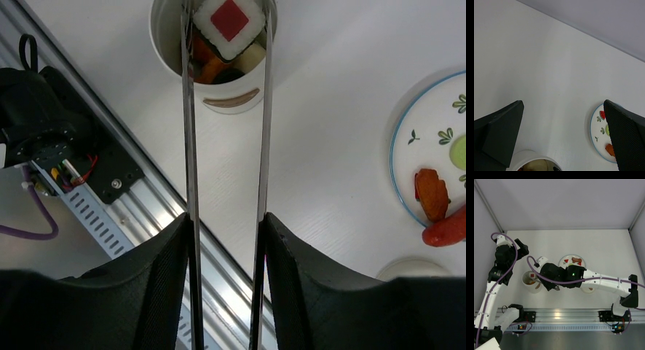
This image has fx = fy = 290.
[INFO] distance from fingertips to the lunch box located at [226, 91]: 12.8 centimetres.
